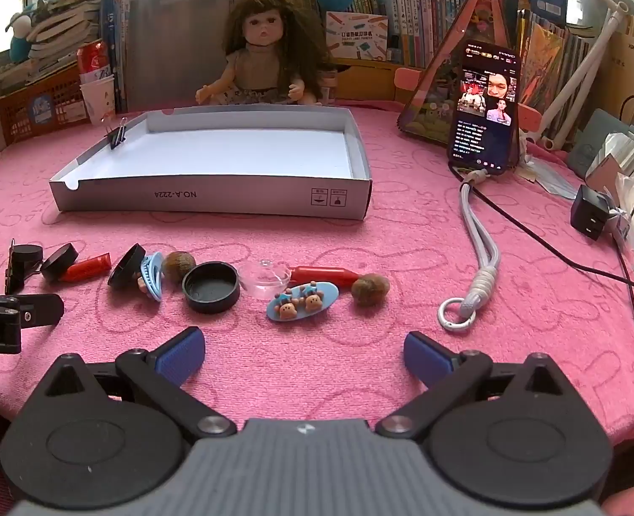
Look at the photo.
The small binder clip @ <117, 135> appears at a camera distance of 32 cm.
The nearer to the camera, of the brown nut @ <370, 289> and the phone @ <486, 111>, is the brown nut.
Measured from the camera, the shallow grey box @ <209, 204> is 24 cm away.
